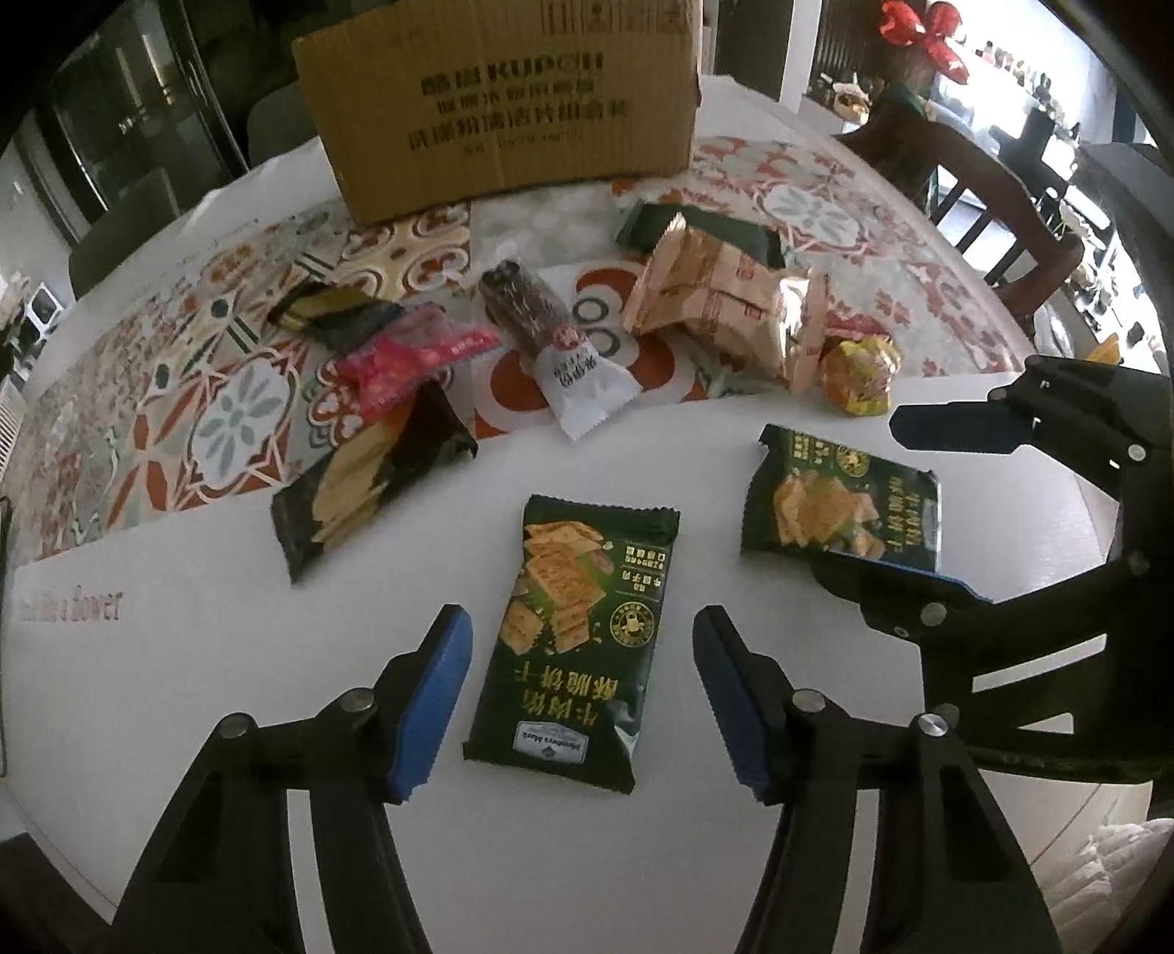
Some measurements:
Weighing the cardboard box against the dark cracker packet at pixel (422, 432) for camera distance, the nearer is the dark cracker packet.
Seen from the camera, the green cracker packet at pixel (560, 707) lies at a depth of 11.8 centimetres.
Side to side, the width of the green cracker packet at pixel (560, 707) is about 4.5 centimetres.
